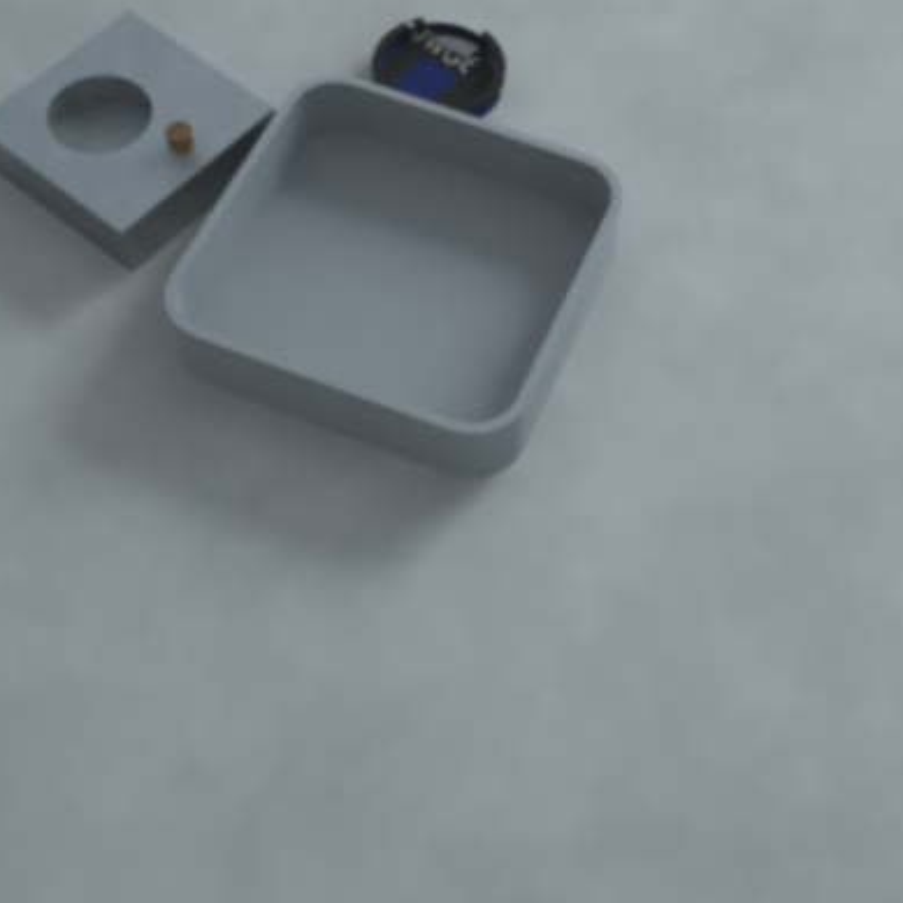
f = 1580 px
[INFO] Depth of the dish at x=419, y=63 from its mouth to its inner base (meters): 0.007
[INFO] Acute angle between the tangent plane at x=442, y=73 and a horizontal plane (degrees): 0
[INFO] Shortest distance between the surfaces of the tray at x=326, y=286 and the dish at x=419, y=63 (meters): 0.011
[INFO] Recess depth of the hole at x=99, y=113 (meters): 0.012
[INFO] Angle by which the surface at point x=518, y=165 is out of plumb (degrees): 0
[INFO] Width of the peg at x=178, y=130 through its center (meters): 0.009
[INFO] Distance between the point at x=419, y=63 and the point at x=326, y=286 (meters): 0.113
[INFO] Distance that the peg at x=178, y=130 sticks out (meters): 0.008
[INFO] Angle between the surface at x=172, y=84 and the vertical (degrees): 90
